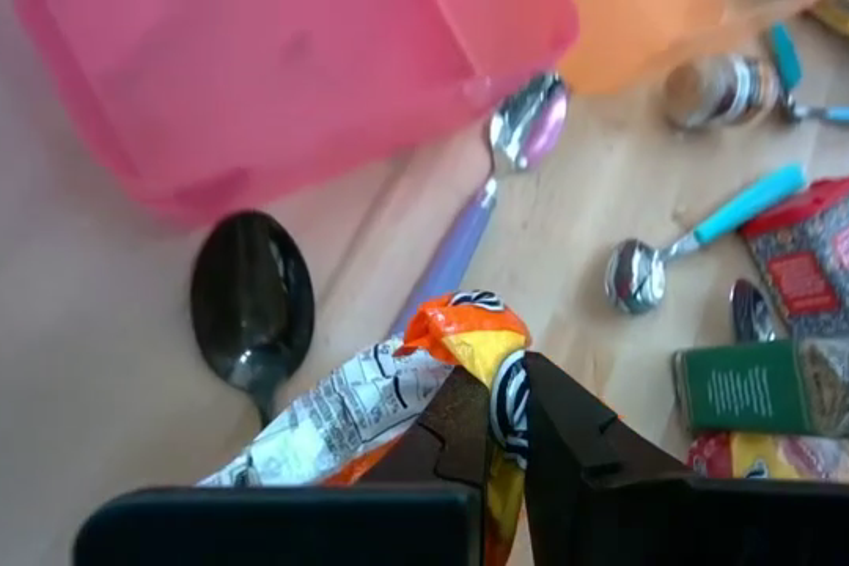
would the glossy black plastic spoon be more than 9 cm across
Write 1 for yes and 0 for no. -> 0
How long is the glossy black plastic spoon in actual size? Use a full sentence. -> Measured end to end, the glossy black plastic spoon is approximately 7.3 cm.
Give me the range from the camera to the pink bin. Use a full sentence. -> The distance from the camera to the pink bin is 21.9 cm.
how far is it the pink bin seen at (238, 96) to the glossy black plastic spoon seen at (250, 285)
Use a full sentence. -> The straight-line distance between the pink bin seen at (238, 96) and the glossy black plastic spoon seen at (250, 285) is 8.9 cm.
